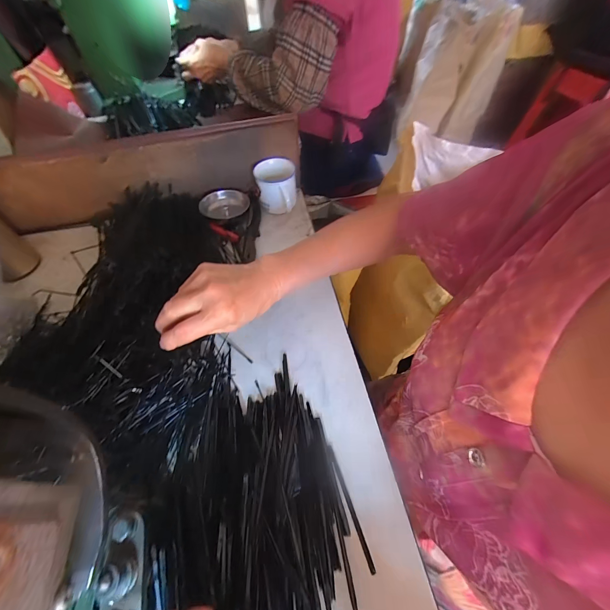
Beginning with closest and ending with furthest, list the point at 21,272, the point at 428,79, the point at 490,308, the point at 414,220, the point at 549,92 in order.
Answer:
1. the point at 490,308
2. the point at 414,220
3. the point at 21,272
4. the point at 549,92
5. the point at 428,79

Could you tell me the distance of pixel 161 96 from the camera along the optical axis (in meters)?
0.732

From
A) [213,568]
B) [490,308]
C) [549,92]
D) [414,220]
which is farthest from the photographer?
[549,92]

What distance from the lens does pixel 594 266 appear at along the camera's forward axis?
158 mm

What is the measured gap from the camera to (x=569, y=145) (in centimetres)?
18.8

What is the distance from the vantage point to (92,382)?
30.0 centimetres

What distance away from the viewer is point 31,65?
596 mm

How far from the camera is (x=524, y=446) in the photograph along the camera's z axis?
0.175 meters

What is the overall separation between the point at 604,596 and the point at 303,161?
0.847 metres

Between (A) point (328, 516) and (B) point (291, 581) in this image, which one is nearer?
(B) point (291, 581)

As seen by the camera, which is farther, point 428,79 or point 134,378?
point 428,79

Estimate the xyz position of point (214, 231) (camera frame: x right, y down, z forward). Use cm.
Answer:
(-14.4, -11.7, 46.4)

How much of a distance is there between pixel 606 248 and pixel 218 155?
0.469 m

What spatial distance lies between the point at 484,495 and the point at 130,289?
396 mm

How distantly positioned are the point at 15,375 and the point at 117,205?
0.964 feet

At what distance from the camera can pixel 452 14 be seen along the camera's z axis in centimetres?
134.6

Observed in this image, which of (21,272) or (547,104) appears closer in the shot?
(21,272)

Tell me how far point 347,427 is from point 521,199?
245mm

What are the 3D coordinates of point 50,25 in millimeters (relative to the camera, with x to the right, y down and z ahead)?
(-546, -600, 624)

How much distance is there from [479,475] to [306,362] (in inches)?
7.54

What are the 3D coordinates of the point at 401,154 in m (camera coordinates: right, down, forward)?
(0.245, -0.384, 0.761)

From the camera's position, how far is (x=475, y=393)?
0.668 feet

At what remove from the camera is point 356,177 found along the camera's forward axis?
0.893 m
